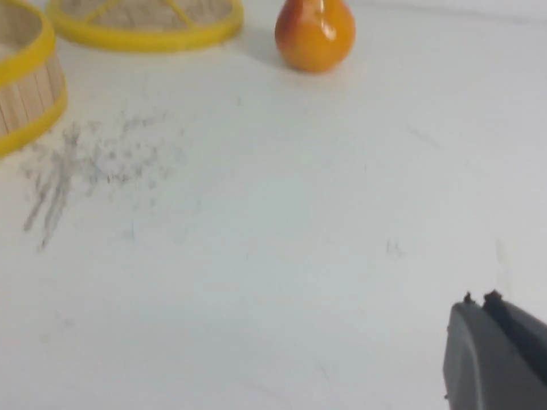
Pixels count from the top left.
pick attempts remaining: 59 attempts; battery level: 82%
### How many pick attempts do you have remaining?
I have 59 pick attempts remaining.

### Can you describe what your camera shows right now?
I see a mostly empty white surface with some dark scuff marks towards the left. Along the top there is a round yellow-rimmed container, a similar round yellow-rimmed piece beside it, and a shiny orange rounded object. Part of my dark gripper shows in the lower right corner.

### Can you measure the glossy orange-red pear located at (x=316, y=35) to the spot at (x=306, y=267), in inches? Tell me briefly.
Roughly 10.7 inches.

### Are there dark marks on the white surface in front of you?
Yes, there are dark scuff marks on the left part of the surface.

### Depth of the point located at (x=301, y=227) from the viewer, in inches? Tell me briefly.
The camera is 13.0 inches from the point located at (x=301, y=227).

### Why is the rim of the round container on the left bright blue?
The rim of that container is yellow, not blue.

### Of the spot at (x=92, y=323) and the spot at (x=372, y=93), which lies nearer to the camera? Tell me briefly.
The spot at (x=92, y=323) is nearer.

